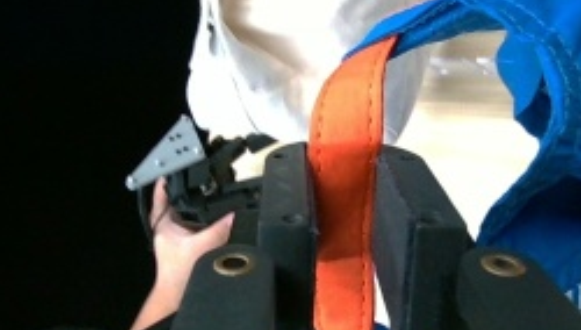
| pixel 180,135 distance from viewpoint | 47 cm |
| depth reading for pixel 270,24 | 28 cm |
| camera distance difference pixel 77,317 vs pixel 173,154 | 80 cm |
| farther from lens, pixel 507,98 or pixel 305,247 | pixel 507,98 |
